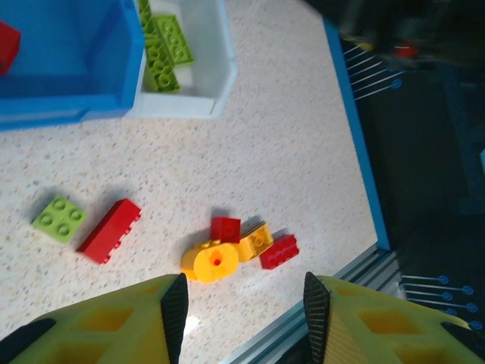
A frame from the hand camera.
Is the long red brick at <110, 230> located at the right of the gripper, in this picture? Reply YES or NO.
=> NO.
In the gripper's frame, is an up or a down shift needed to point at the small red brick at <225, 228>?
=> Move the gripper down.
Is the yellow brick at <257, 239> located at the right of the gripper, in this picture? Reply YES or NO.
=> YES.
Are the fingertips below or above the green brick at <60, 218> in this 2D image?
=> In the 2D image, the fingertips are below the green brick at <60, 218>.
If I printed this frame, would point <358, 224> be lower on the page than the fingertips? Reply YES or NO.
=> NO.
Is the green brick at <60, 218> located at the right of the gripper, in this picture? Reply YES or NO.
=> NO.
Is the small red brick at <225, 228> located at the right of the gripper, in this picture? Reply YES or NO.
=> NO.
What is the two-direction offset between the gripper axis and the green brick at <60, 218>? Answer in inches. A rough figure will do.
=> The sideways and vertical offset from the gripper's axis to the green brick at <60, 218> is 7 in left and 3 in down.
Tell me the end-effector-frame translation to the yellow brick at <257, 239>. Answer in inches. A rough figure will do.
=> It's 1 in right, 7 in down and 10 in forward in the gripper's frame.
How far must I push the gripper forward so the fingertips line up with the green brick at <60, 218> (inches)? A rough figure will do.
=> It's 6 in.
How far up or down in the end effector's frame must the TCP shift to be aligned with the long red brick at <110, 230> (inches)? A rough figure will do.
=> Go 4 in down.
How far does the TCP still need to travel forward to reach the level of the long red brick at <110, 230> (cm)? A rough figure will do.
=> 15 cm more.
